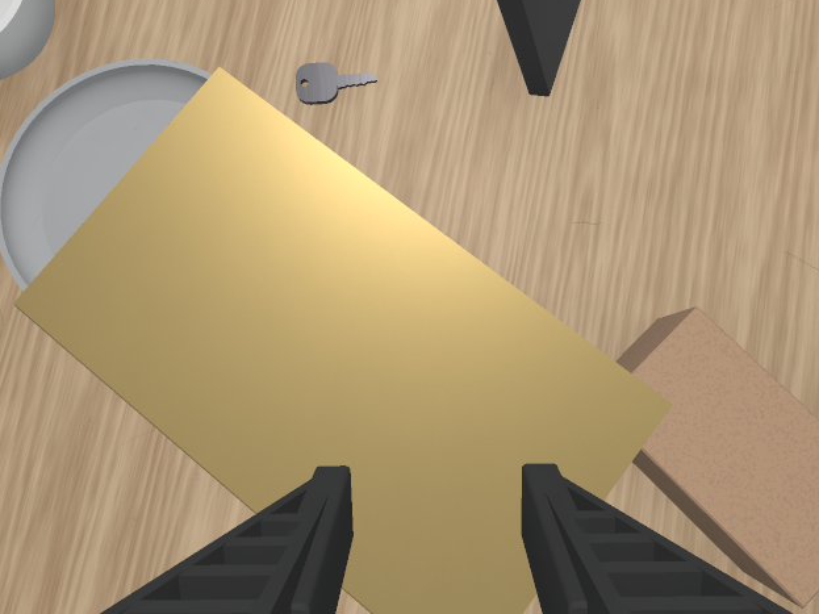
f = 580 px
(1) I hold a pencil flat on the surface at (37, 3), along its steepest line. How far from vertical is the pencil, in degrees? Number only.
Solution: 5
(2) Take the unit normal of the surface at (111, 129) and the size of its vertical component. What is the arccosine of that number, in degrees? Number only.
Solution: 0
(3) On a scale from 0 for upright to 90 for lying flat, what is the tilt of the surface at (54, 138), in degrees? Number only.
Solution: 62
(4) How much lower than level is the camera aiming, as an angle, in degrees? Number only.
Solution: 82
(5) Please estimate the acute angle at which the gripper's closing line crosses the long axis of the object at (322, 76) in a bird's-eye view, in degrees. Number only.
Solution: 2
